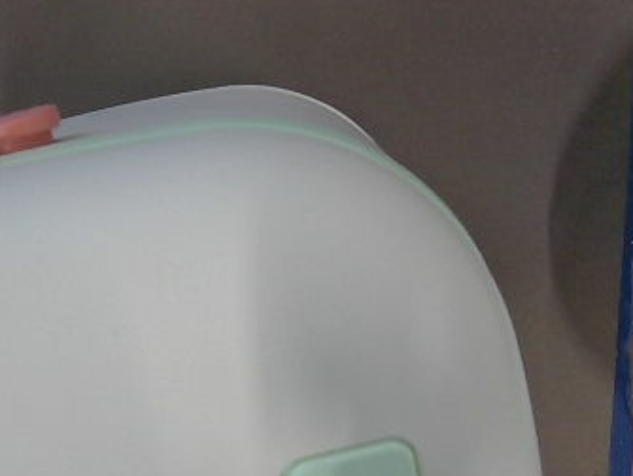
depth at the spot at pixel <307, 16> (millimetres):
323
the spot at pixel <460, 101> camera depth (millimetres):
333
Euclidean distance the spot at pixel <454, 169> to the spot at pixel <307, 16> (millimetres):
79
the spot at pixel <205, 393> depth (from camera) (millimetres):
163
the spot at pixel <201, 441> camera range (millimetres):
164
